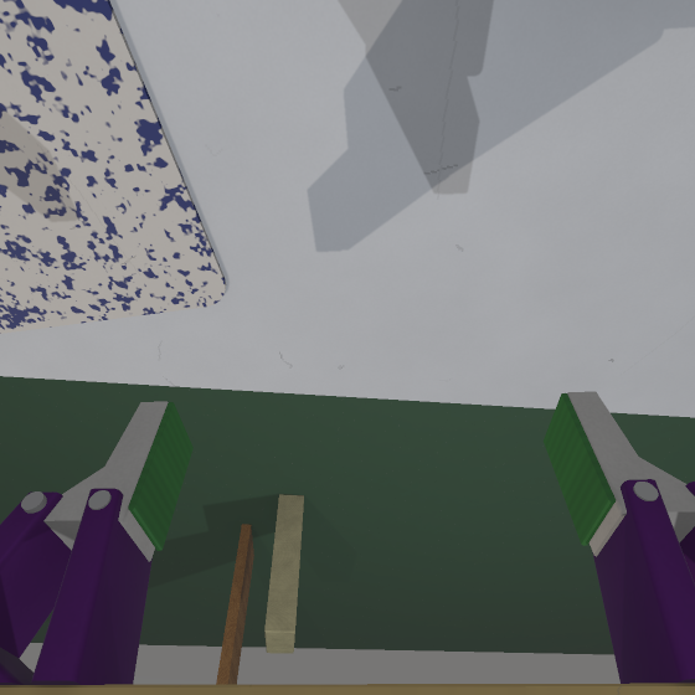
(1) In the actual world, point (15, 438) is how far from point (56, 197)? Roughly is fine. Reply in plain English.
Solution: Estimated: 208cm.
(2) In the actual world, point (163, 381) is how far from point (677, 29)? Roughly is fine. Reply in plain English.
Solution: Estimated: 20cm.
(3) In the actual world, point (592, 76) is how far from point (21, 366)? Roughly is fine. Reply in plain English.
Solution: Estimated: 22cm.
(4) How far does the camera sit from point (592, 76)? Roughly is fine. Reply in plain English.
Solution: Somewhere near 12cm.
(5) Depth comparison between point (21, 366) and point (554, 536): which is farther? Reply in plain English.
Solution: Point (554, 536), I'd say.
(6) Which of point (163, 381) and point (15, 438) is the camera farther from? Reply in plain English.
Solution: Point (15, 438) lies farther out.
